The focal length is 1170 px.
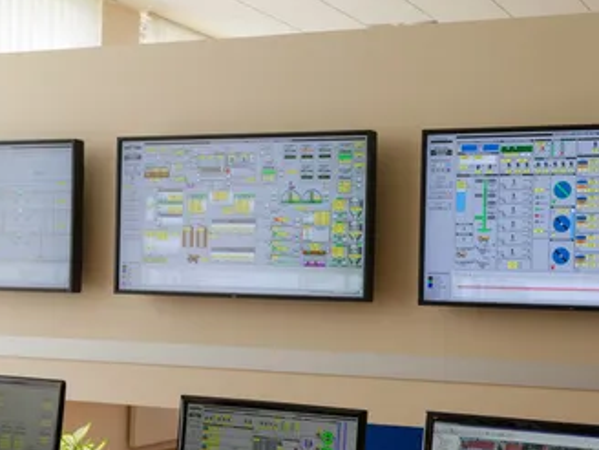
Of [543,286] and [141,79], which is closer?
[543,286]

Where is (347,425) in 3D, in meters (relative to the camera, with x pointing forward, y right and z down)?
(3.09, 0.13, 0.53)

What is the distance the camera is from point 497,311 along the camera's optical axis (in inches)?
163

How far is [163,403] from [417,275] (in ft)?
3.74

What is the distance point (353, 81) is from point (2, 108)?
1571 millimetres

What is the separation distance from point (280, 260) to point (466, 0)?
3.55 m

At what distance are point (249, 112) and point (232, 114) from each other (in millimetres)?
72

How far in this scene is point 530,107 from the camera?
13.5ft

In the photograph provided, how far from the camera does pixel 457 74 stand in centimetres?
422

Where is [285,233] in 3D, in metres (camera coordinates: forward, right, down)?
(4.35, -0.05, 0.03)

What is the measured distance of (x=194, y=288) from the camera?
448 centimetres

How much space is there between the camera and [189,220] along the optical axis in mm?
4514

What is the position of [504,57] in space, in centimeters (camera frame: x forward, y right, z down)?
(415, 72, -58)

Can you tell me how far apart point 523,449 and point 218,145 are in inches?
79.0

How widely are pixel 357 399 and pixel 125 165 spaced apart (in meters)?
1.28

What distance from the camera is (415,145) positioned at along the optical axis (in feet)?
14.0

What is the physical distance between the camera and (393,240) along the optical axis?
14.1 feet

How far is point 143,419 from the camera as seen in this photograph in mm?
8512

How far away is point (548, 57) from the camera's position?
4.09m

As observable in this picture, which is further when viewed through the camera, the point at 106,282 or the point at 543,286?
the point at 106,282
